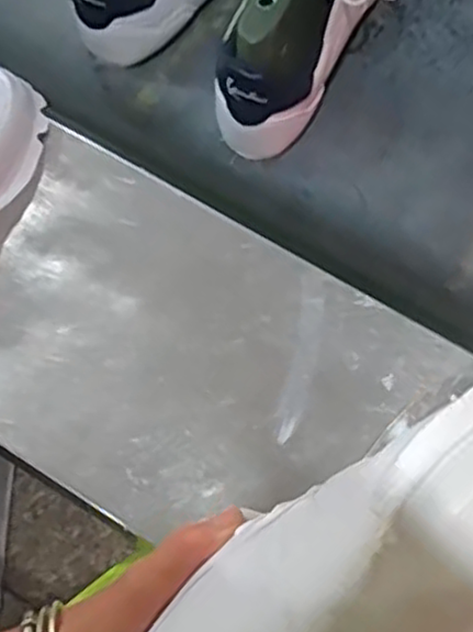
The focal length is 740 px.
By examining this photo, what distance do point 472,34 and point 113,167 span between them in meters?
0.347

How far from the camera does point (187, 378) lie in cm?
55.0

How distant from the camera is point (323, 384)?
53.0 centimetres

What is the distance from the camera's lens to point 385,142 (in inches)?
25.74

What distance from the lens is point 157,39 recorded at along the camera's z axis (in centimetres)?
70.0

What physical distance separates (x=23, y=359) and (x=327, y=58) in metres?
0.341

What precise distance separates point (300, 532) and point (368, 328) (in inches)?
10.30

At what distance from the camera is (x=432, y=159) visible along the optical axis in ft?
2.101

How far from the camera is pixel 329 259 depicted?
2.006 feet

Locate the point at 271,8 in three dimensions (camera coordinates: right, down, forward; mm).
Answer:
(28, -225, 587)

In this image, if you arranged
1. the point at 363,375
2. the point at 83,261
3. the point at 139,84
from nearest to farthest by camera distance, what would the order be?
the point at 363,375
the point at 83,261
the point at 139,84

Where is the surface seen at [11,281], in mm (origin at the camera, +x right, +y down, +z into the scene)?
(-170, -23, 592)

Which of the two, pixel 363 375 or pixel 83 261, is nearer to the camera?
pixel 363 375

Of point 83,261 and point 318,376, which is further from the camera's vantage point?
point 83,261

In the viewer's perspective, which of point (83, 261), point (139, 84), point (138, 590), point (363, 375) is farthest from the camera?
point (139, 84)

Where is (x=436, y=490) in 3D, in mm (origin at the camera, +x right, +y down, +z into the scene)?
(78, 68, 276)

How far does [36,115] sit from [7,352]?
0.649 ft

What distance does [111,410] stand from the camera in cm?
54.4

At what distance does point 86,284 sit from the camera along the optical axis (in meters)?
0.591

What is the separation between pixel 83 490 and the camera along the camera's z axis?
1.696 ft

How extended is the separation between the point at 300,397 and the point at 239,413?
4.5 cm

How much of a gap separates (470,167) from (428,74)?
10.4 cm
